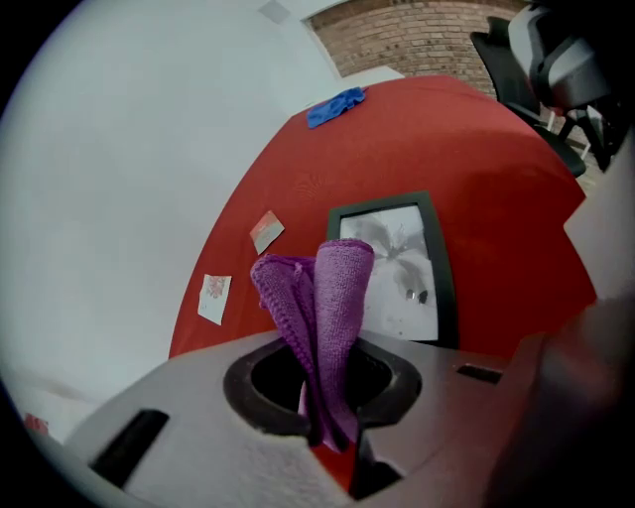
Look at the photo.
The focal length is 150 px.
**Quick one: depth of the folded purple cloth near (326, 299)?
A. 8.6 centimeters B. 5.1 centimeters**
A

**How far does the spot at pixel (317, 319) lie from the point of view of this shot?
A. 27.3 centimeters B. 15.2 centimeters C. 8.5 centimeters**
C

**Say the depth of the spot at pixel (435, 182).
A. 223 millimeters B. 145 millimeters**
B

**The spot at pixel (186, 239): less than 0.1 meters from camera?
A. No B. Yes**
A

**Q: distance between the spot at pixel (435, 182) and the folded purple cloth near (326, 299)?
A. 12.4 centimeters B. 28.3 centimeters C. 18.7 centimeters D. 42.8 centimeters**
C

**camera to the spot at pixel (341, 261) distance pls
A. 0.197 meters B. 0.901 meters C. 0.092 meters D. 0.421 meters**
C

